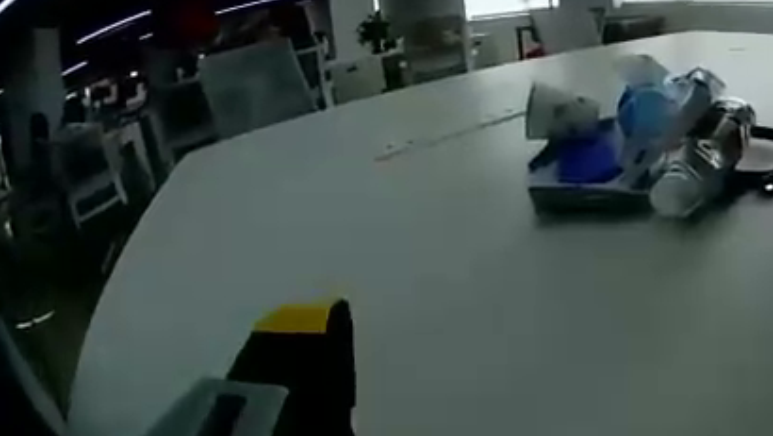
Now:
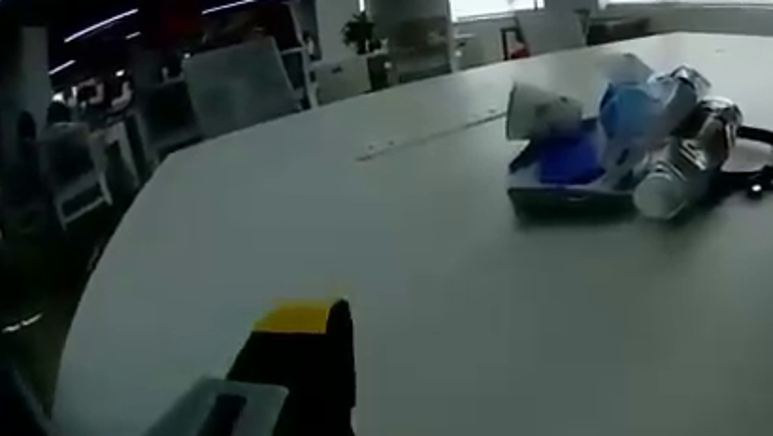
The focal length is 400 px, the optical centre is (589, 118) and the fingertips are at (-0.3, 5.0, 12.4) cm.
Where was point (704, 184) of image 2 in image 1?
[719, 182]
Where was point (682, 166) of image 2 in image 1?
[697, 165]
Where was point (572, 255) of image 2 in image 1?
[589, 253]
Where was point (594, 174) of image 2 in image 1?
[612, 173]
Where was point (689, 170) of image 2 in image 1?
[704, 170]
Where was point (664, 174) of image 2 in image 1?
[680, 174]
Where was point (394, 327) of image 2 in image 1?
[402, 327]
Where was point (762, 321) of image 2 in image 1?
[769, 322]
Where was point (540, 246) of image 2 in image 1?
[556, 245]
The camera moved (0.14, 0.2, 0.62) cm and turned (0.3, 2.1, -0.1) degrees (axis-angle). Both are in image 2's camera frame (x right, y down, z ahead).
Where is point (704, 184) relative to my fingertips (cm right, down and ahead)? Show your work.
Match in image 1: (719, 182)
Lens distortion: small
Corrected for the turn = (719, 182) rotated by (-0.3, -2.1, 0.1) degrees = (703, 184)
Disparity in x = 703 - 704 = -1 px, too small to triangulate
Depth by eye ≈ 33.2 cm
Right of the camera ≈ 9.9 cm
Down from the camera ≈ 5.6 cm
From the fingertips = (right, down, depth) - fingertips = (9.9, 5.6, 33.2) - (-0.3, 5.0, 12.4) = (10.2, 0.6, 20.8) cm
Would the fingertips close on that exact spot? no
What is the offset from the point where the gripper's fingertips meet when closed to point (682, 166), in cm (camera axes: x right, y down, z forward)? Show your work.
Match in image 1: (697, 165)
Lens distortion: small
Corrected for the turn = (697, 165) rotated by (-0.3, -2.1, 0.1) degrees = (681, 167)
Disparity in x = 681 - 682 = -1 px, too small to triangulate
Depth by eye ≈ 32.3 cm
Right of the camera ≈ 7.7 cm
Down from the camera ≈ 3.9 cm
From the fingertips = (right, down, depth) - fingertips = (7.7, 3.9, 32.3) - (-0.3, 5.0, 12.4) = (8.0, -1.1, 19.9) cm
Would the fingertips close on that exact spot? no
